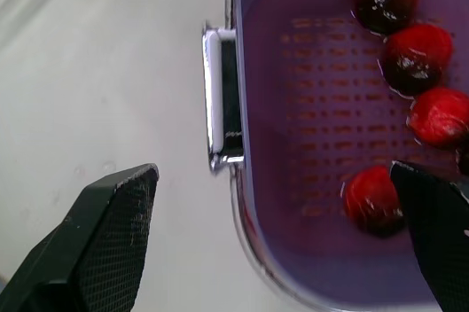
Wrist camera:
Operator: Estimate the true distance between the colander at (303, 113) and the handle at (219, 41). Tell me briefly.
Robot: Looks like 0.074 m.
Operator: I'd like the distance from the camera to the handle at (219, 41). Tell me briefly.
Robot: Somewhere near 0.115 m.
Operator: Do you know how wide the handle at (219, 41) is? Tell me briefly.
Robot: 0.011 m, roughly.
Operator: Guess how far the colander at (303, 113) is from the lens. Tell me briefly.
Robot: 0.176 m, roughly.
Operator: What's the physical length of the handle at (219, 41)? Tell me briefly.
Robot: Probably 0.045 m.
